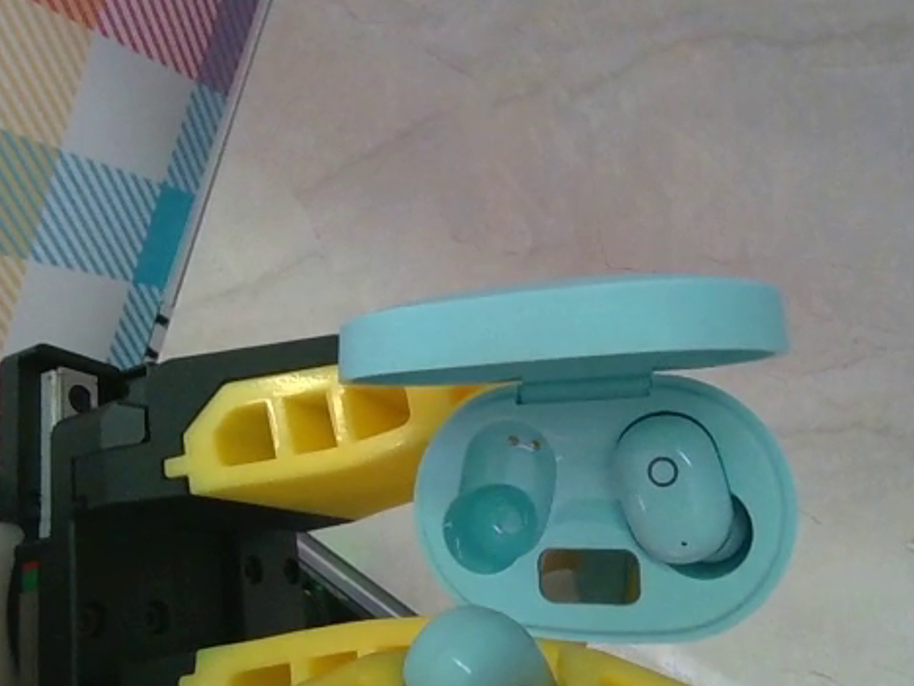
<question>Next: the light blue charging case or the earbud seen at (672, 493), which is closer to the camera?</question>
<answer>The light blue charging case</answer>
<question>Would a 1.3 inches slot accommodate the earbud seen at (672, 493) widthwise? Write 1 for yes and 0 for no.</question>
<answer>1</answer>
